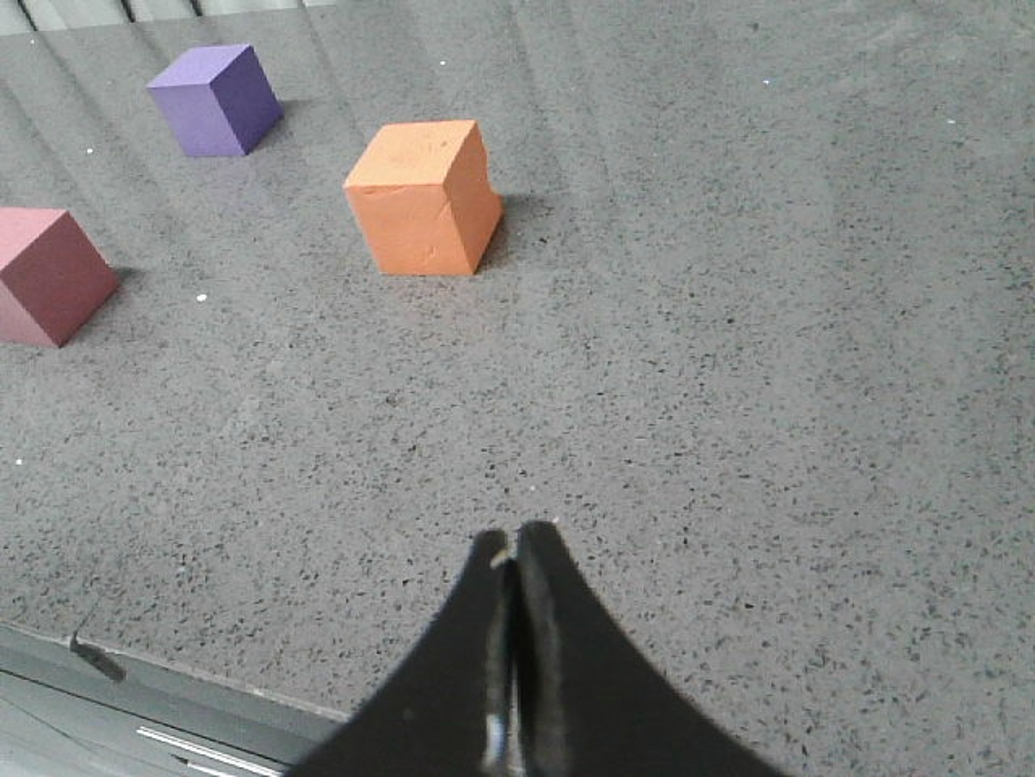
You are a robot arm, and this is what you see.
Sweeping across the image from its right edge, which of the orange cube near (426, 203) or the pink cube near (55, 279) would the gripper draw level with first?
the orange cube

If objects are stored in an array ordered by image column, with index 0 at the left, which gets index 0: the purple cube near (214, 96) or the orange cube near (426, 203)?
the purple cube

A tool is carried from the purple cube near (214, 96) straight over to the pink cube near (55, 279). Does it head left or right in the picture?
left

